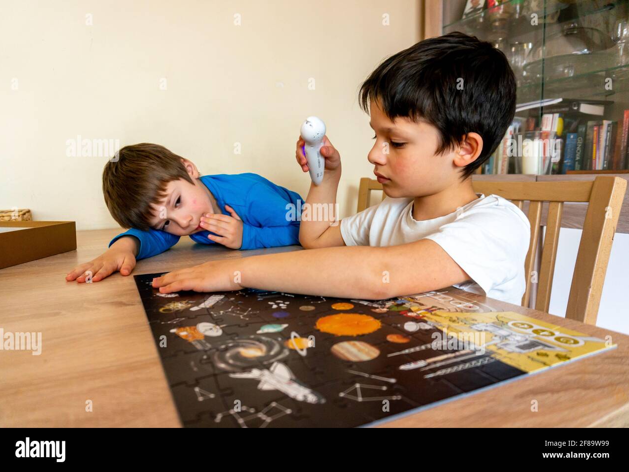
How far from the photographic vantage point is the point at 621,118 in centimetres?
137

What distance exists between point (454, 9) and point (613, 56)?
0.66 m

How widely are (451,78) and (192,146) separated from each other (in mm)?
973

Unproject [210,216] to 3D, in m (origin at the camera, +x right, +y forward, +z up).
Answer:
(-0.27, 1.03, 0.05)

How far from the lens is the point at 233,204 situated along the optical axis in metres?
1.15

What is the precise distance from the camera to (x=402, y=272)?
521mm

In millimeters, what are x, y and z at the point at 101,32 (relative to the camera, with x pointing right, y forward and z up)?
(-669, 1256, 638)

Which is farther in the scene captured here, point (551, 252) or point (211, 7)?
point (211, 7)

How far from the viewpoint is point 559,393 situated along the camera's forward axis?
289 mm

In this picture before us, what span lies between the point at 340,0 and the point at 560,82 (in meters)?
0.91

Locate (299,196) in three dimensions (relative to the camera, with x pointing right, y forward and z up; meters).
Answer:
(-0.05, 1.34, 0.13)

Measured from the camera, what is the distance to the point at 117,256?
76 centimetres

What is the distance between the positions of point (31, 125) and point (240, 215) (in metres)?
0.71

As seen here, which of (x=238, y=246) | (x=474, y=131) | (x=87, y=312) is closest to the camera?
(x=87, y=312)

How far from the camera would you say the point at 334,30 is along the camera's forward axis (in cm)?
161

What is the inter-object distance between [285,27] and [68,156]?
0.89 meters

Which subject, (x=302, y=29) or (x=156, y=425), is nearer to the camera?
(x=156, y=425)

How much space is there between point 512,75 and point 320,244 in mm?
535

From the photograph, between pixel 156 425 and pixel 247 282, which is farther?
pixel 247 282

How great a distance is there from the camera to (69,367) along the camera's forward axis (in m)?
0.35

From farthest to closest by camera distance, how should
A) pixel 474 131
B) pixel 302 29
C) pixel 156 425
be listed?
pixel 302 29
pixel 474 131
pixel 156 425

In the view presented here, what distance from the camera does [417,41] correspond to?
1.86 meters

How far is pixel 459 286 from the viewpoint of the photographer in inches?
24.4
